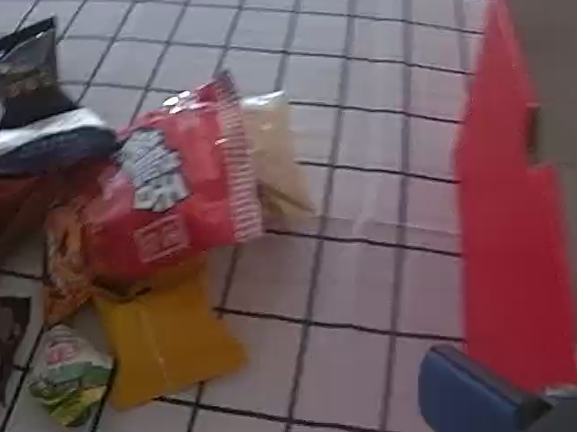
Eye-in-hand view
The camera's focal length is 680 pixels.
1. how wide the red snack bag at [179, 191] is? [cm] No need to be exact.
I'd say 8 centimetres.
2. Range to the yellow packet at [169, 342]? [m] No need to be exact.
Close to 0.27 metres.
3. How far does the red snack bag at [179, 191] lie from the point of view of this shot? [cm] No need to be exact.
That's 28 centimetres.
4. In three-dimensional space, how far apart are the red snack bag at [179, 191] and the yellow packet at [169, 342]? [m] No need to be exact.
About 0.06 metres.
